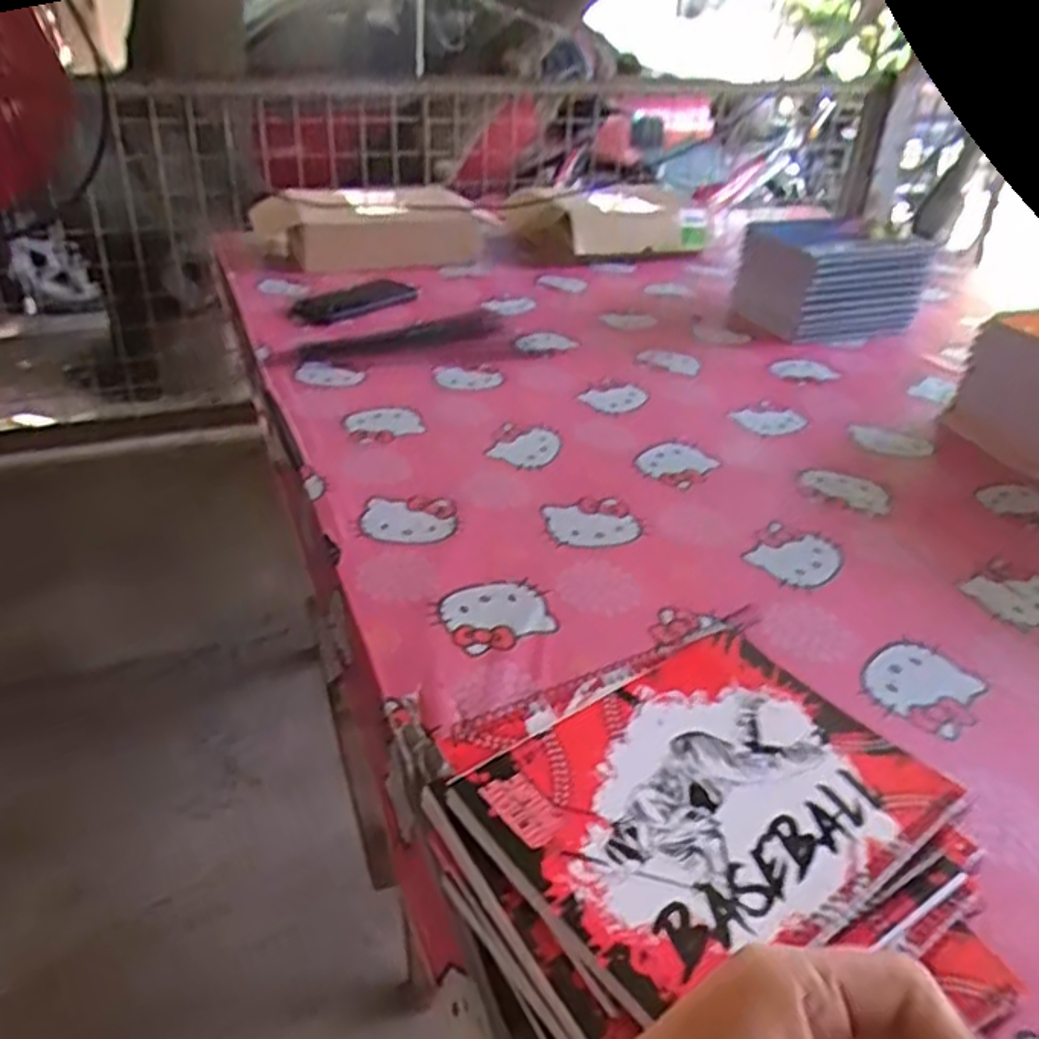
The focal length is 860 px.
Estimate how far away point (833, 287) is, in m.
1.081
